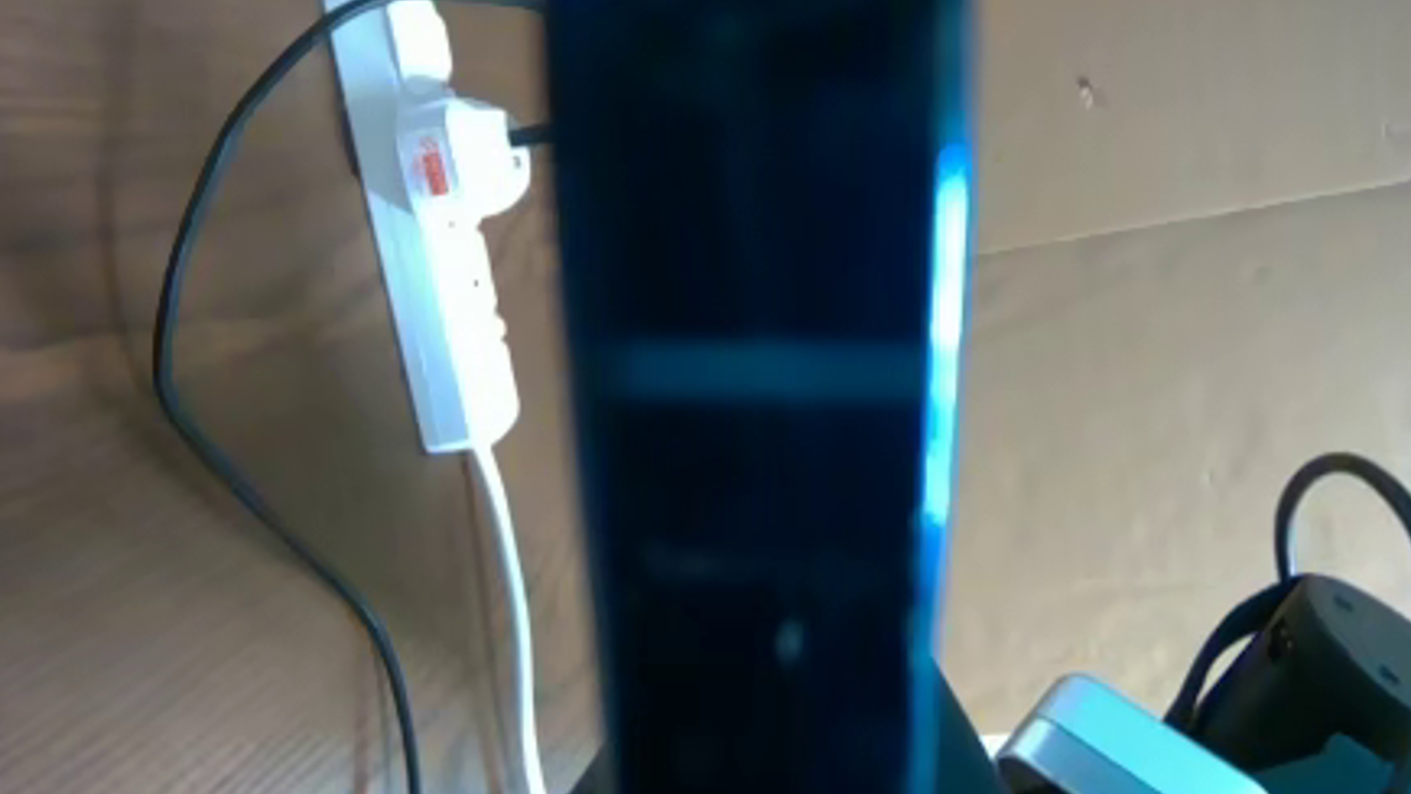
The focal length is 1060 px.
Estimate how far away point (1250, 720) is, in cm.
25.0
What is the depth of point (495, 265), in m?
0.566
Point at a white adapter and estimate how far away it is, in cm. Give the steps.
Location: (447, 170)
Edge pixels: (405, 0), (506, 434)
Span in pixels = √((506 − 405)² + (434 − 0)²) = 446 px
Actual span ≈ 19.7 cm
Depth = focal length × actual span / span in pixels = 1060 × 19.7 / 446 = 46.8 cm
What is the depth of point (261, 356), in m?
0.365
